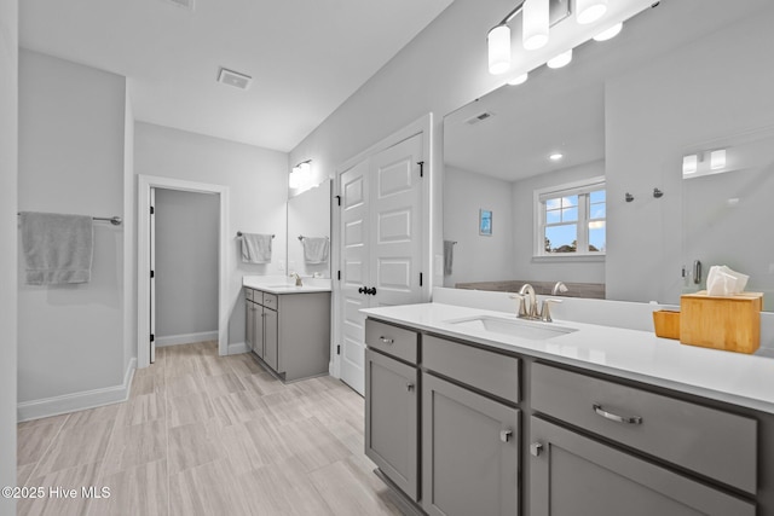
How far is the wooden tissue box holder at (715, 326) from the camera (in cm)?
90.2
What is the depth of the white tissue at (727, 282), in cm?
92.6
